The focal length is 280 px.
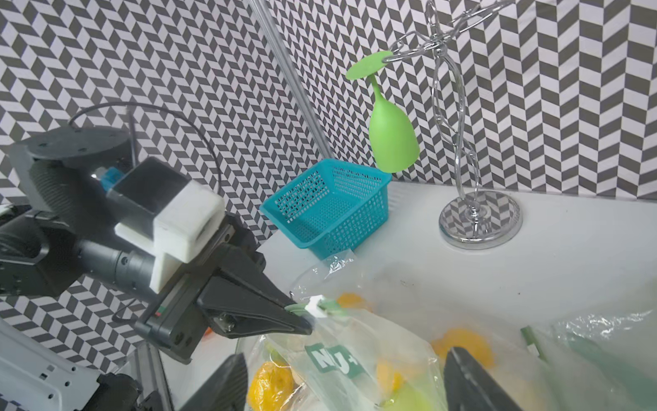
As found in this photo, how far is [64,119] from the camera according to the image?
0.55 metres

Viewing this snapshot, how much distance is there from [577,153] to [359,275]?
1.328ft

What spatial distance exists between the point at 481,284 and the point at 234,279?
1.279 ft

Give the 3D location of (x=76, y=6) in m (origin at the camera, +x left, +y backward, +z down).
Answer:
(0.506, -0.532, -0.371)

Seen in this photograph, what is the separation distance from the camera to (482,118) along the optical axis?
53.7 cm

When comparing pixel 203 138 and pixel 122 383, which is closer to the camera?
pixel 122 383

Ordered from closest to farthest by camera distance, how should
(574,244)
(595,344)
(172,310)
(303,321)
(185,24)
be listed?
1. (172,310)
2. (303,321)
3. (595,344)
4. (574,244)
5. (185,24)

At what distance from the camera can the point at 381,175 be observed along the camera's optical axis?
2.087 feet

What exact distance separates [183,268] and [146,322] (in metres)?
0.04

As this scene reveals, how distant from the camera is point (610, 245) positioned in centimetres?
40.7

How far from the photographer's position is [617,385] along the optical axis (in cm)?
29.1

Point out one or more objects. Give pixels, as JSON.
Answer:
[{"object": "white slider", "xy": [315, 306]}]

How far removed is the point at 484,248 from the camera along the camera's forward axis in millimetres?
486

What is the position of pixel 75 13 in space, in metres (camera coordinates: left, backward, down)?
(0.507, -0.533, -0.359)

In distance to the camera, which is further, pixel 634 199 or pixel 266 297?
pixel 634 199

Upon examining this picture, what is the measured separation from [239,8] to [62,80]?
43.9cm

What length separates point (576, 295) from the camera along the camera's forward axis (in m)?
0.37

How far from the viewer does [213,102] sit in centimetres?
73.6
